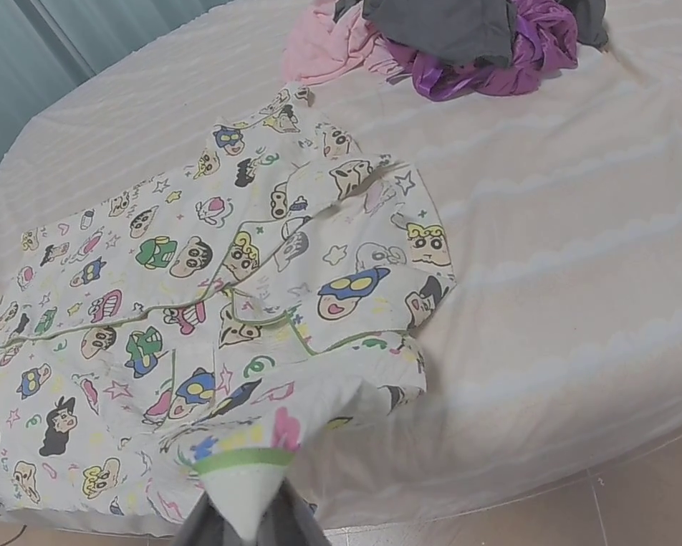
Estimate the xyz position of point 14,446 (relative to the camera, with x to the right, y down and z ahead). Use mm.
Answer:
(-331, 188, 265)

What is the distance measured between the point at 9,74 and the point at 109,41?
54.2 centimetres

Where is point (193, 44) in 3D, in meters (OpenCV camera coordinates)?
(-0.374, -0.645, 0.875)

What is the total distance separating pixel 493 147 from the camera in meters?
0.352

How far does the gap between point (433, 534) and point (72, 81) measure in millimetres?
2049

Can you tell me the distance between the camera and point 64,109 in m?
0.988

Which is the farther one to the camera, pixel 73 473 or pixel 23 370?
pixel 23 370

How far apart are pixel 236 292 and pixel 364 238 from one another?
0.391 feet

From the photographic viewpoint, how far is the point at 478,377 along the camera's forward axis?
0.240m

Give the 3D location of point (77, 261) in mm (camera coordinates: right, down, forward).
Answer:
(-354, -17, 419)

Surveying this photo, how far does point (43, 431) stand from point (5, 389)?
11.1 centimetres

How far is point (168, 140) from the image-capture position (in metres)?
0.547

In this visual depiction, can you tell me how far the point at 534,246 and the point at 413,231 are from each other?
0.311ft

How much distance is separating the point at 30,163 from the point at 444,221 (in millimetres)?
1093

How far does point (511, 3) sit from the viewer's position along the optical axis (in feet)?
1.155

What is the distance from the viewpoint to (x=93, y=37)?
120.2 centimetres

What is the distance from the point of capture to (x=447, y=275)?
287 mm

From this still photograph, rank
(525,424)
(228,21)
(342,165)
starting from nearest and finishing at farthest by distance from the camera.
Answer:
(525,424) → (342,165) → (228,21)

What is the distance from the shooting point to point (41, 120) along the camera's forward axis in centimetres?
105.7

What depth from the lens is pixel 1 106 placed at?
122.4 cm

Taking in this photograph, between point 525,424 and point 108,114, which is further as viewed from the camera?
point 108,114

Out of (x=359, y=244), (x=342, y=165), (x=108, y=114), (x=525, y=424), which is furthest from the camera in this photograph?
(x=108, y=114)

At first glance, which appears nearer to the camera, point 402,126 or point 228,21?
point 402,126
